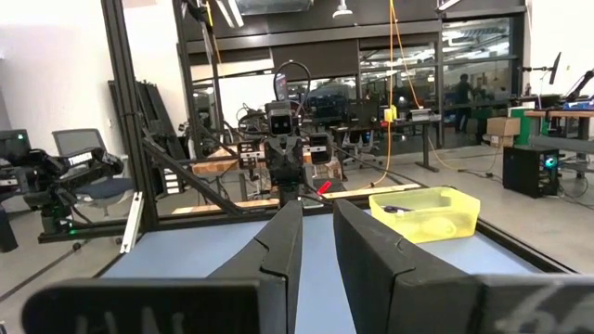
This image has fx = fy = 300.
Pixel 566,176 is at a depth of 10.1 feet.
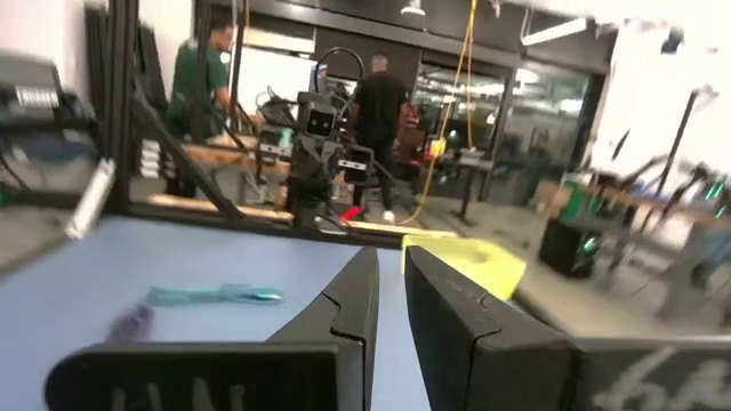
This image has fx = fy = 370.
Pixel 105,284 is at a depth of 1.5 feet.
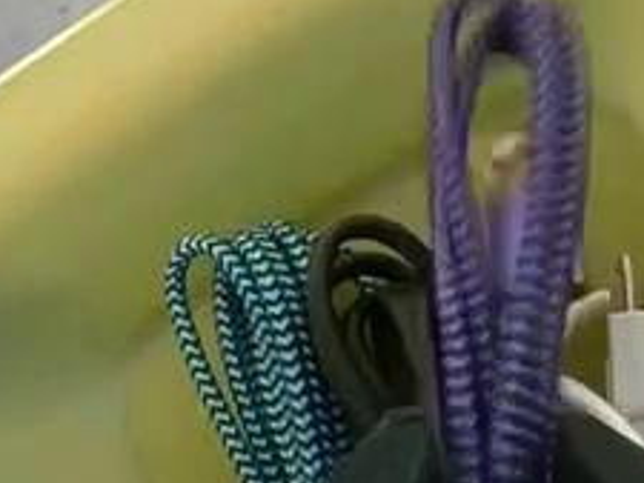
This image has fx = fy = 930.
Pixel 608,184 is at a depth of 0.5 feet.
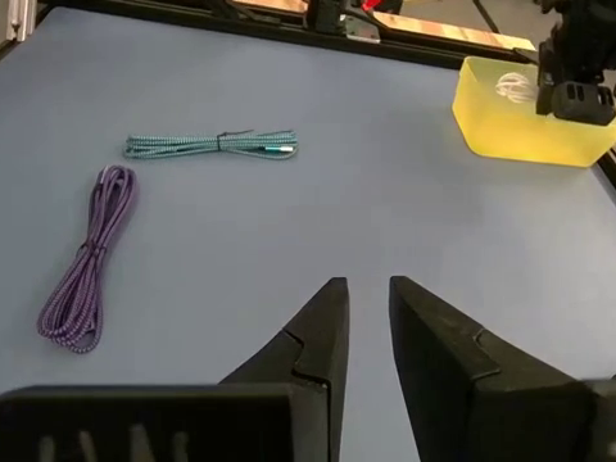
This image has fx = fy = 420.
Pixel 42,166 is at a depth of 1.2 feet.
